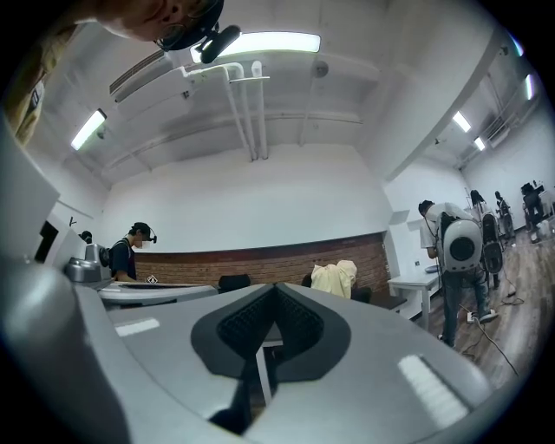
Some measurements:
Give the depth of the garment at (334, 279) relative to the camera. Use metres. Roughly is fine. 0.57 m or so.
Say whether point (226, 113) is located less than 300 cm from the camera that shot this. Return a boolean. True
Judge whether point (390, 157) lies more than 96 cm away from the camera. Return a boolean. True
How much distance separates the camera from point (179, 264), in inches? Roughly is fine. Roughly 64 in.
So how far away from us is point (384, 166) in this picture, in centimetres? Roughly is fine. 156 cm from the camera.
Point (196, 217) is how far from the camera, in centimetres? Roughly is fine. Looks like 169 cm.
